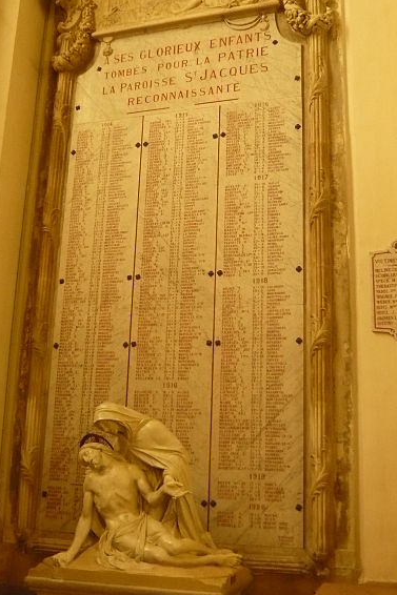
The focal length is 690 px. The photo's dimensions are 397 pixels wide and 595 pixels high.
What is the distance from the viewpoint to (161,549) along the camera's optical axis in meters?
3.88

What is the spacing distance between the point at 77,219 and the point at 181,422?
1.84m

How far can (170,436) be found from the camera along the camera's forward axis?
14.0 feet

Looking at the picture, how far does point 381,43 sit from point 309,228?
1.39 meters

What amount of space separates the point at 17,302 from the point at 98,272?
0.70 metres

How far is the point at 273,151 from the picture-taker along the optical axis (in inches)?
199

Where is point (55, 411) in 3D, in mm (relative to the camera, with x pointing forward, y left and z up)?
(5078, 1055, -842)

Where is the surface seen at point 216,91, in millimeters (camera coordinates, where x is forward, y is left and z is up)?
(5353, -140, 1604)

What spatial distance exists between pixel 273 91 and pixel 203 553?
3328mm

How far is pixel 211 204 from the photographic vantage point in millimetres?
5100

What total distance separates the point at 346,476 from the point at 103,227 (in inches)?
102

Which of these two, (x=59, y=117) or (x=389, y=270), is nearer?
(x=389, y=270)

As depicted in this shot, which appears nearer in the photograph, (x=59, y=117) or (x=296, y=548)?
(x=296, y=548)

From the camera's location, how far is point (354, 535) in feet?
13.8

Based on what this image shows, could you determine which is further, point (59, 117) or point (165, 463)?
point (59, 117)

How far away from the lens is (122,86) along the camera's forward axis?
5663 mm

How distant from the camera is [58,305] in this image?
5309 millimetres

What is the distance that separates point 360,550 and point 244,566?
0.74 metres

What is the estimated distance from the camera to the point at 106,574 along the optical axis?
382 cm

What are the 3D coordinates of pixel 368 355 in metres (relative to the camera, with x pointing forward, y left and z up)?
(4.27, -1.06, -0.37)

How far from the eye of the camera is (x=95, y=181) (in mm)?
5484
